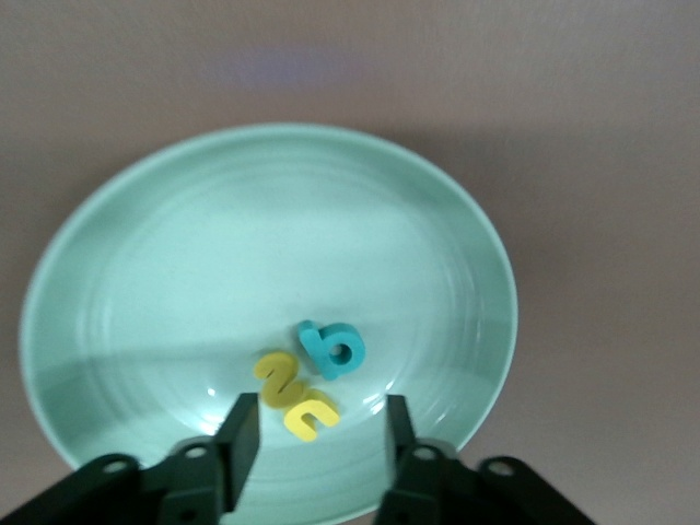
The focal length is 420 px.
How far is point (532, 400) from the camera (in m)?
0.250
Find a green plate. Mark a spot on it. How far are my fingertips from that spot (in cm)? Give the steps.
Where the fingertips would meet: at (324, 418), depth ≈ 16.4 cm
Green plate: at (242, 234), depth ≈ 17.0 cm
Forward = object depth - fingertip depth = 17.0 - 16.4 = 0.6 cm
Right of the fingertips ≈ -3.4 cm
Down from the fingertips ≈ -7.2 cm
Total distance = sqrt(forward^2 + right^2 + down^2) = sqrt(0.6^2 + (-3.4)^2 + (-7.2)^2) = 8.0 cm
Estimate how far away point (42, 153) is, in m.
0.150
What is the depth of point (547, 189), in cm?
19.7
